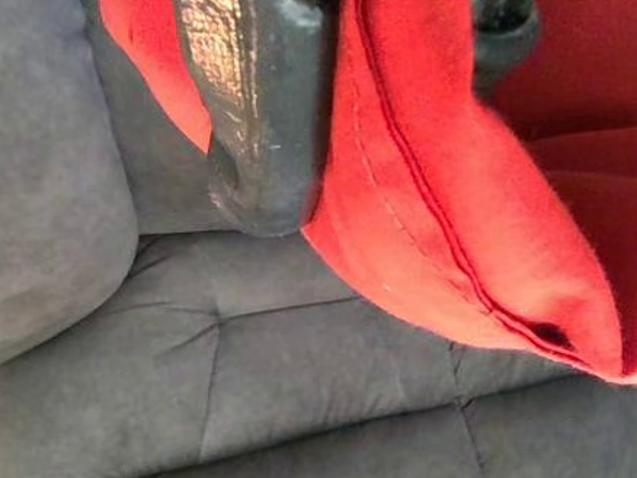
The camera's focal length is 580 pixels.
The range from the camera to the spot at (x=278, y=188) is 3 inches.
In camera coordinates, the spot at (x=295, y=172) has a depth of 3 inches.
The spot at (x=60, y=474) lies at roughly 30 inches from the camera.
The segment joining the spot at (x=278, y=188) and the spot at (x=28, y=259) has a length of 24 inches.
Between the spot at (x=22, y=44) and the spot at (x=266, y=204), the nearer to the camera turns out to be the spot at (x=266, y=204).
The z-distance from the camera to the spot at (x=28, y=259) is 23 inches.
